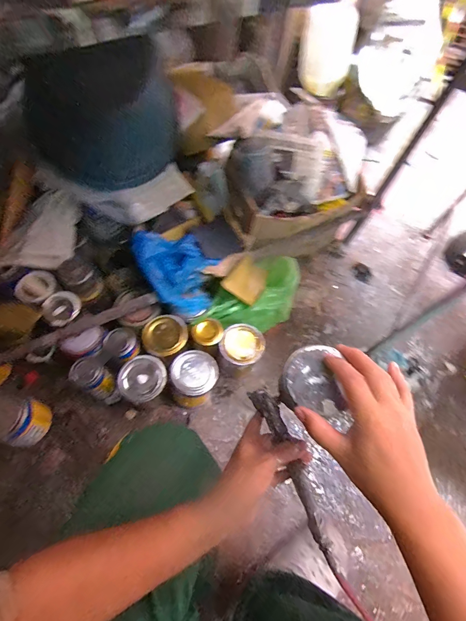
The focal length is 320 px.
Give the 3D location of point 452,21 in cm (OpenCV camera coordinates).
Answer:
(95.4, -125.8, 137.6)

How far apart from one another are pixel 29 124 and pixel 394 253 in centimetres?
101.5

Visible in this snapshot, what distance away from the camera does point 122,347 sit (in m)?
0.74

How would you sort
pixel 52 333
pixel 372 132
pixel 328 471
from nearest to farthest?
pixel 52 333
pixel 328 471
pixel 372 132

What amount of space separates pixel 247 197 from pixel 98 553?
707mm

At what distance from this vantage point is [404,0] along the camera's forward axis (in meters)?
1.11

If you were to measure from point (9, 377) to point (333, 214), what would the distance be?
89.7 cm

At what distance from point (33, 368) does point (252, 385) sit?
0.53 m

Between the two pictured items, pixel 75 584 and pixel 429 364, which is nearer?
pixel 75 584

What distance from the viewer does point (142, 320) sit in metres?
0.75

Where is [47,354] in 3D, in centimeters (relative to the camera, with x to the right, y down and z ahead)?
(-43.4, 10.4, 74.1)

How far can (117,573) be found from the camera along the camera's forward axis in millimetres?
332

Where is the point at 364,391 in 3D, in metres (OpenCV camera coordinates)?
(0.129, 0.079, 0.309)

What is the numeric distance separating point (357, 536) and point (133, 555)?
597mm

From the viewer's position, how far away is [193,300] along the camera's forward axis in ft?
2.53

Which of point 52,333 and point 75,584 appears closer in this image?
point 75,584

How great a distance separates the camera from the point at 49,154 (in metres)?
0.50

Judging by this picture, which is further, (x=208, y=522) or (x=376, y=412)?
(x=208, y=522)

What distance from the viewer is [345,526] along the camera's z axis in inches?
28.76

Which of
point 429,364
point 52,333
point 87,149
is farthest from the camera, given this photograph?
point 429,364

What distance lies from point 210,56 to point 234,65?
79 millimetres

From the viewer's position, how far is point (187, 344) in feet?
2.53

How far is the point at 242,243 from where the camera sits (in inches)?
31.21
